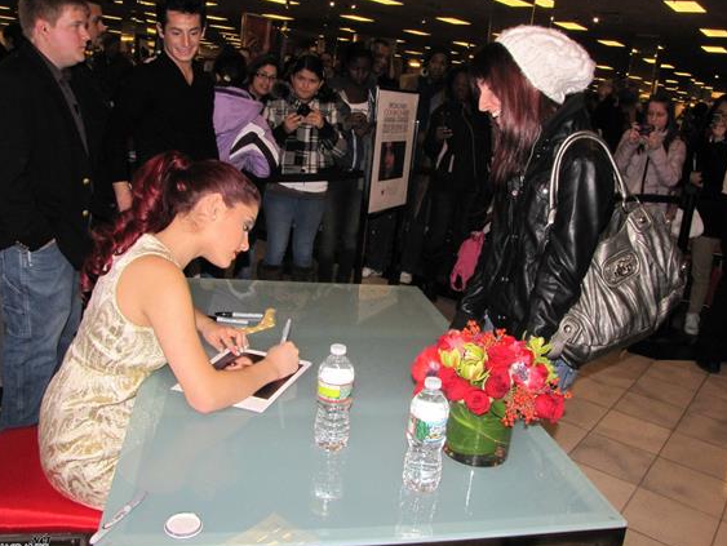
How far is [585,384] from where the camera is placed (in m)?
3.78

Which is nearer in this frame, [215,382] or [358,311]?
[215,382]

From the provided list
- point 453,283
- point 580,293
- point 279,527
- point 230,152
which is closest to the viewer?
point 279,527

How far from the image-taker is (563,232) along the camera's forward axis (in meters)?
1.61

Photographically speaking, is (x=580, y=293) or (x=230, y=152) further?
(x=230, y=152)

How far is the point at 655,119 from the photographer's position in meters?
4.43

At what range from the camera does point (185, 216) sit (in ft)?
4.98

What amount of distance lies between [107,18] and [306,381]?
76.1 feet

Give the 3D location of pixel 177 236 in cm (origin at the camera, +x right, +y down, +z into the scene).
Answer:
(-45, -9, 153)

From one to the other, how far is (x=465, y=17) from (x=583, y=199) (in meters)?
12.7

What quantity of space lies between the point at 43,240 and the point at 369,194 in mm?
1786

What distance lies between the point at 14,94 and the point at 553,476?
2065 mm

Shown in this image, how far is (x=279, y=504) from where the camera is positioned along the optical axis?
106 cm

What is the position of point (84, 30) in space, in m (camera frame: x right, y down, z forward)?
(-1.05, -0.92, 2.39)

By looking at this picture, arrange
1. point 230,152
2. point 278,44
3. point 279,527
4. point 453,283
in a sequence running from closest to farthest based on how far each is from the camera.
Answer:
1. point 279,527
2. point 230,152
3. point 453,283
4. point 278,44

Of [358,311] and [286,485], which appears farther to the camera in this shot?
[358,311]

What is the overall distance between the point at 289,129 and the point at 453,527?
2.65 m

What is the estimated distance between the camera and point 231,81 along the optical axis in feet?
13.0

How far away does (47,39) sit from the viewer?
2329 millimetres

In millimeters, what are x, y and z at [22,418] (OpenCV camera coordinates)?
(-1287, 551, 2380)

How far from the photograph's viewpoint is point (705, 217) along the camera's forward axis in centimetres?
464

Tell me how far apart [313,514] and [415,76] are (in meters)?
5.61

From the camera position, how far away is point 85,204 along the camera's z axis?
8.07 ft
